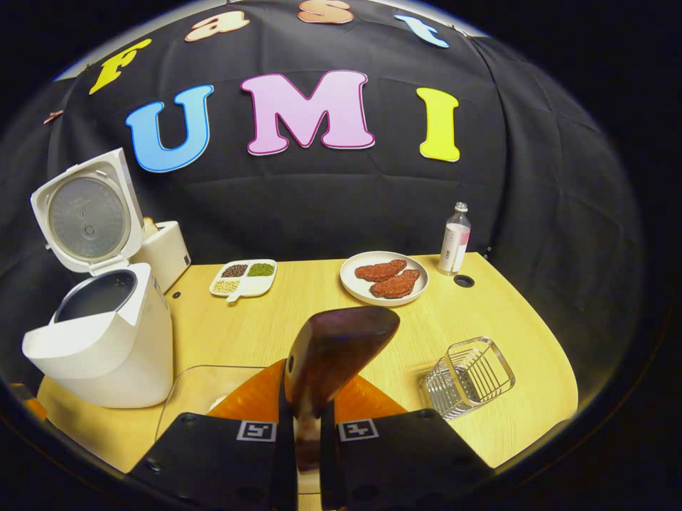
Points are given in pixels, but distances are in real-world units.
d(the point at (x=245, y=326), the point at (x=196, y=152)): 55.7 cm
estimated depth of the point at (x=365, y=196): 65.9 cm
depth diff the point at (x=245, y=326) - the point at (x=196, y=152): -11.1 cm
